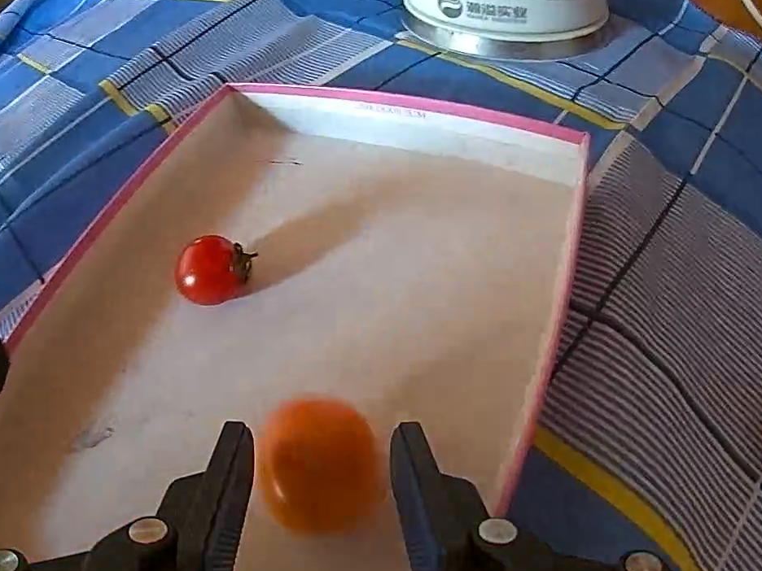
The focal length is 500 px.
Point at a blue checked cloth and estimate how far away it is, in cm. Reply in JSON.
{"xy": [748, 232], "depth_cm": 16.6}
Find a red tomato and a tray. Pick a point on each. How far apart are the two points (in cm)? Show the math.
Red tomato: pixel (215, 265), depth ≈ 18.6 cm
Tray: pixel (413, 232), depth ≈ 20.1 cm
Gap across the image ≈ 7.9 cm
Depth gap = 20.1 - 18.6 = 1.5 cm
Total distance = sqrt(gap across the image^2 + depth gap^2) = sqrt(7.9^2 + 1.5^2) = 8.0 cm
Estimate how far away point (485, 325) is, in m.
0.170
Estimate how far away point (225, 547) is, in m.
0.078
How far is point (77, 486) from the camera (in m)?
0.166
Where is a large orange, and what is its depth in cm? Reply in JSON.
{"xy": [319, 464], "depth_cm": 12.7}
